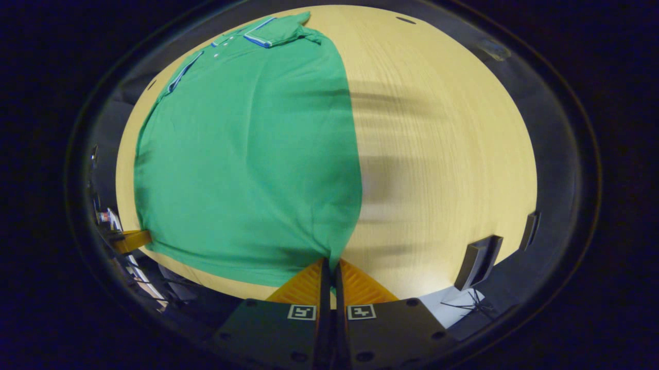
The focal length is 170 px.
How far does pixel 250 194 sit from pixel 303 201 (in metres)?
0.05

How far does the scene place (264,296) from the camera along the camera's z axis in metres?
0.14

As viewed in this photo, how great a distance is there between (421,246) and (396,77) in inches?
7.68

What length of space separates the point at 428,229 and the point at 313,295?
0.11 m

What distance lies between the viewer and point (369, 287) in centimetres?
8.8

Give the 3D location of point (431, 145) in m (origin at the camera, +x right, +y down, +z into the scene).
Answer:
(0.092, -0.045, 0.125)

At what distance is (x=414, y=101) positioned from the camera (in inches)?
4.95

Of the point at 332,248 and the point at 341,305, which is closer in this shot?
the point at 341,305

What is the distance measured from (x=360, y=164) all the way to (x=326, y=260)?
96mm

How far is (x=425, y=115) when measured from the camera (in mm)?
125

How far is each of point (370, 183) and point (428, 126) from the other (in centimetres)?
8.7

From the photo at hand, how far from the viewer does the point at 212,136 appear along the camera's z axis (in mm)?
130

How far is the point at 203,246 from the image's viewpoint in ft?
0.45

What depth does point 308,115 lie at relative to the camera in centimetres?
12.7

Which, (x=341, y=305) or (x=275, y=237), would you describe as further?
(x=275, y=237)

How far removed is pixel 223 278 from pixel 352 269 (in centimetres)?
16.2

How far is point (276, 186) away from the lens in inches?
5.08

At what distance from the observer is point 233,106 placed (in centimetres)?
12.8

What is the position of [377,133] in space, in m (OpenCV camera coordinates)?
(0.039, -0.053, 0.127)

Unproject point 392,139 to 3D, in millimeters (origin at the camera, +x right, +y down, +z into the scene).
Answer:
(52, -48, 127)
